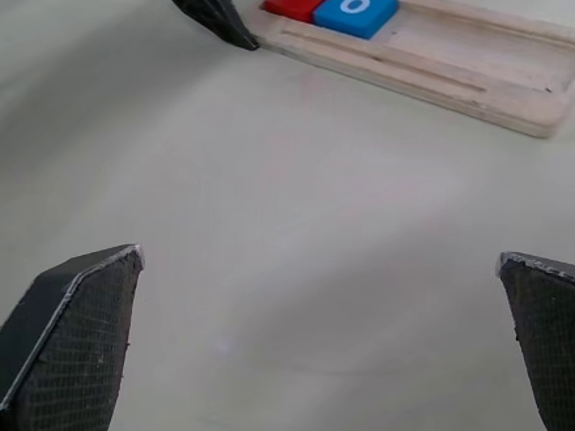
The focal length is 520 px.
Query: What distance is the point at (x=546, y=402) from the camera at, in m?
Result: 0.084
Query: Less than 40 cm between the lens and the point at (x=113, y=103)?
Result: yes
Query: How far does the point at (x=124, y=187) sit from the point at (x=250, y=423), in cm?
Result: 12.4
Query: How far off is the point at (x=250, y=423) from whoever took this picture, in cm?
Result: 15.6
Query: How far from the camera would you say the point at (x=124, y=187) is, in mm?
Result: 232
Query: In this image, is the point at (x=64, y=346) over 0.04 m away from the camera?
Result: yes
